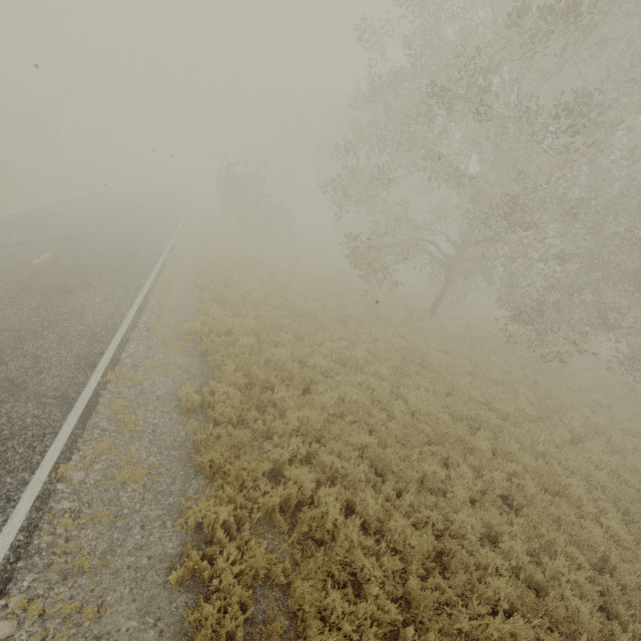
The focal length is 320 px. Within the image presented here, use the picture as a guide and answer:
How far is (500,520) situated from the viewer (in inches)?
260

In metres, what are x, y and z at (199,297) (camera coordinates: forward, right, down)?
(12.79, -4.82, -0.90)

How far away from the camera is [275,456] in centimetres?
639

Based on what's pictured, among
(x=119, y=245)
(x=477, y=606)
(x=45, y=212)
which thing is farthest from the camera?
(x=45, y=212)

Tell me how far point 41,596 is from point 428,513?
591 centimetres

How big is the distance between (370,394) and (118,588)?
22.7ft

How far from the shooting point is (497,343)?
1734 cm

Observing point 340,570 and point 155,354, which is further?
point 155,354

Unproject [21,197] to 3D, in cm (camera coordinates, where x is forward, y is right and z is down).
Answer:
(1944, -1813, -744)

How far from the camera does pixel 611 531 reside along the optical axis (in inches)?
281

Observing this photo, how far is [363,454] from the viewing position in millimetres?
7641

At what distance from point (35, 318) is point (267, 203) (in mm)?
22400

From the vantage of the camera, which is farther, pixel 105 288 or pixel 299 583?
pixel 105 288

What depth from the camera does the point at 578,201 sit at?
43.4 feet

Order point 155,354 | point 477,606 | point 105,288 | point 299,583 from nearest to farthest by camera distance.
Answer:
point 299,583, point 477,606, point 155,354, point 105,288

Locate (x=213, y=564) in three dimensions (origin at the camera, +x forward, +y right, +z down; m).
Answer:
(4.69, -1.56, 3.57)

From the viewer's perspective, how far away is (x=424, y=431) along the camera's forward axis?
8.84 metres

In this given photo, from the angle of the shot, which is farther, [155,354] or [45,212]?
[45,212]

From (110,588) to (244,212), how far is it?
25374 mm

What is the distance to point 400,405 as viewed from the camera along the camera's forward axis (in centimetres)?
937

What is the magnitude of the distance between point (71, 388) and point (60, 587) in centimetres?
390

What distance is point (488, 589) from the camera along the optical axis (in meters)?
5.26
